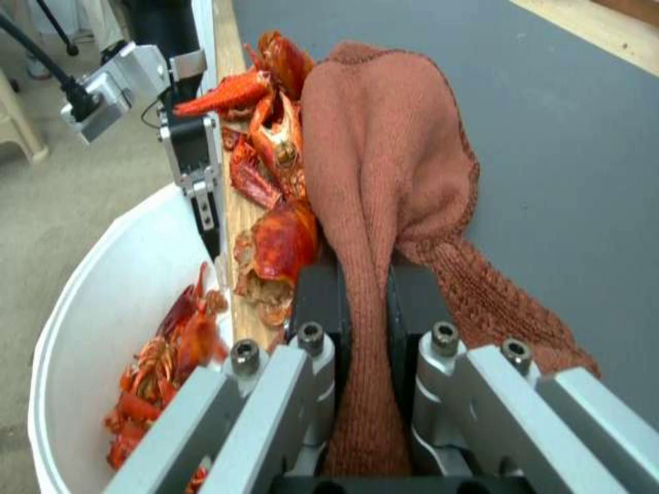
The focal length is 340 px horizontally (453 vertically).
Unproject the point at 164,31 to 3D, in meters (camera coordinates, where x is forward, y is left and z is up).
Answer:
(0.248, 0.124, 0.123)

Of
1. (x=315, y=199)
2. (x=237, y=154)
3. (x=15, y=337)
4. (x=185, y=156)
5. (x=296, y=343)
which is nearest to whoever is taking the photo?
(x=296, y=343)

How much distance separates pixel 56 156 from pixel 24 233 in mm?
394

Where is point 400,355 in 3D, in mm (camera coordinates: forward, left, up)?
(89, -19, -21)

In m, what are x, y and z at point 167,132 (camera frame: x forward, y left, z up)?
(0.264, 0.129, 0.070)

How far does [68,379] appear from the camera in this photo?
0.763ft

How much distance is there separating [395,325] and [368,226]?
3.3cm

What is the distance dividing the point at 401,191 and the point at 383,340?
48 millimetres

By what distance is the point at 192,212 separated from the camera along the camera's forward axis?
31.8 centimetres

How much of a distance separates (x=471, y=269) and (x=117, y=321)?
27.7 cm

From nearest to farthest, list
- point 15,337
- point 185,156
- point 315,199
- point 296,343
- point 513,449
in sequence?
point 513,449 < point 296,343 < point 315,199 < point 185,156 < point 15,337

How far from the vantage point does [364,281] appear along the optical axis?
0.10 meters

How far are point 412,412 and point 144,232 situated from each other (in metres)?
0.28

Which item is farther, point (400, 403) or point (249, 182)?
point (249, 182)

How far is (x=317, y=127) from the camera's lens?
138 mm

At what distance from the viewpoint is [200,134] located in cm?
27.1

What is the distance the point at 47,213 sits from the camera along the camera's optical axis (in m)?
1.32

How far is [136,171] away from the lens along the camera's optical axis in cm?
144.4

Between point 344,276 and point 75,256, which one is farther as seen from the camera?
point 75,256

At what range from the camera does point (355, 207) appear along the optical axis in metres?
0.12

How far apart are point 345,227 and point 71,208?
1.61 meters

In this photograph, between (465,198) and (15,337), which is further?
(15,337)

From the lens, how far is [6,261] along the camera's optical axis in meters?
1.18
